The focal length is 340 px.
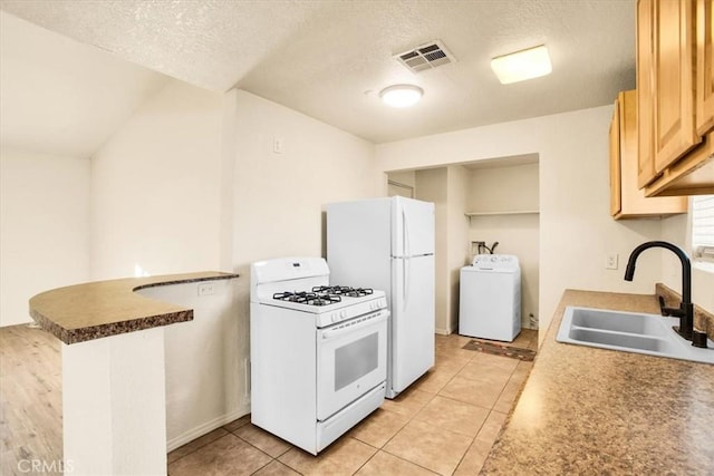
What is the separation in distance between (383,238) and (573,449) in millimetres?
2089

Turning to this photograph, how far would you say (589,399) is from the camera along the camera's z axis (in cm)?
92

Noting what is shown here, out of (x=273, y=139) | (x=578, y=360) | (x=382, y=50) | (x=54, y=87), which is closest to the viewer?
(x=578, y=360)

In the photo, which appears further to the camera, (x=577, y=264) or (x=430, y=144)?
(x=430, y=144)

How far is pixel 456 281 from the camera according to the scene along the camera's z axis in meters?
4.67

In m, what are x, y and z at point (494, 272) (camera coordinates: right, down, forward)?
(1.66, 0.42, 4.11)

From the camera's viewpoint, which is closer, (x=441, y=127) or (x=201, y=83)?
(x=201, y=83)

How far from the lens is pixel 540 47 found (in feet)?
6.18

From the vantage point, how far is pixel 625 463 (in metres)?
0.65

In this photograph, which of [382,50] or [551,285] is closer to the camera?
[382,50]

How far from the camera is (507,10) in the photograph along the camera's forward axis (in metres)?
1.59

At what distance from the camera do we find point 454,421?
2.33m

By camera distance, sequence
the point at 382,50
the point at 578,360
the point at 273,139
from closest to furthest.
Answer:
the point at 578,360, the point at 382,50, the point at 273,139

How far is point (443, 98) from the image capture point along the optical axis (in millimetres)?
2594

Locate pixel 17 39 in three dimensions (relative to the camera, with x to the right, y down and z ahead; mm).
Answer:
(-2419, -1414, 2428)

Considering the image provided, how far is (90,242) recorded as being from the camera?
202 inches

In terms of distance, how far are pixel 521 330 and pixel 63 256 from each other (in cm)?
657

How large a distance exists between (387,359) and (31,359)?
373 centimetres

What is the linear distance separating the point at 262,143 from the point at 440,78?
1360 mm

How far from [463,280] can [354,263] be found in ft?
6.50

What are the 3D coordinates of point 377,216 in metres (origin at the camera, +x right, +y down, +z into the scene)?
(0.17, -0.17, 2.75)

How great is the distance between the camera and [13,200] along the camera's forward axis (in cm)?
464

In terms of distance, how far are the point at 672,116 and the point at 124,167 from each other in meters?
4.82
